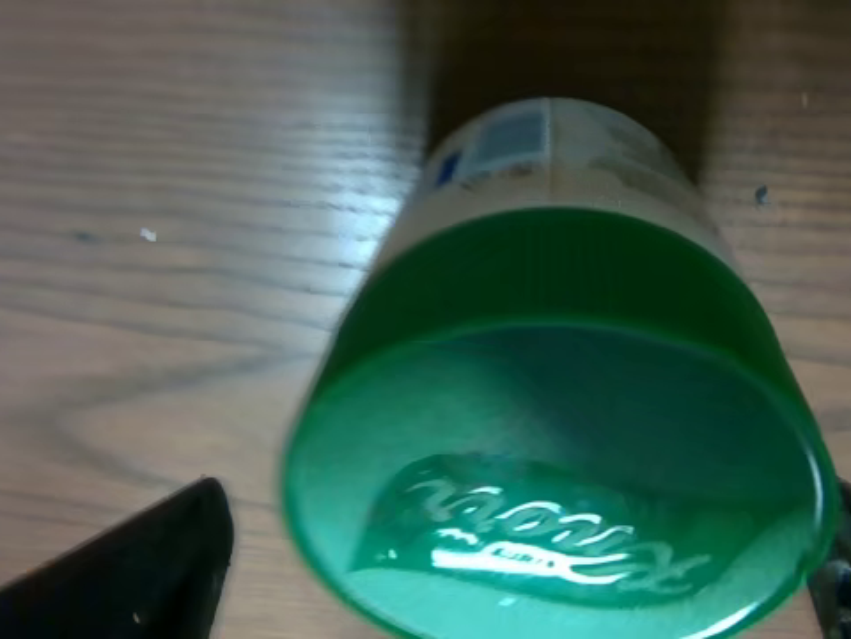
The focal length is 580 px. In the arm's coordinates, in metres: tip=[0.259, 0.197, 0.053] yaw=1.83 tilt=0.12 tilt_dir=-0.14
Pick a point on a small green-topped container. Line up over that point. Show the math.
Small green-topped container: pixel (562, 478)
Going straight down, the gripper lands at: (502, 528)
Offset right in the image ~ 0.008 m
Offset up in the image ~ 0.030 m
Image right, in the arm's axes = (cos(yaw), sin(yaw)) = (cos(1.83), sin(1.83)) = (-0.256, 0.967)
Image up, in the arm's axes = (-sin(yaw), cos(yaw)) = (-0.967, -0.256)
Move = offset right * image right + offset up * image up = 0.008 * (-0.256, 0.967) + 0.030 * (-0.967, -0.256) = (-0.031, 0.000) m
Target = tip + move = (0.259, 0.197) + (-0.031, 0.000) = (0.228, 0.197) m
Distance to move = sqrt((-0.031)**2 + 0.000**2) = 0.031 m
Lined up already (within 0.02 m)? 0.031 >= 0.02, so no
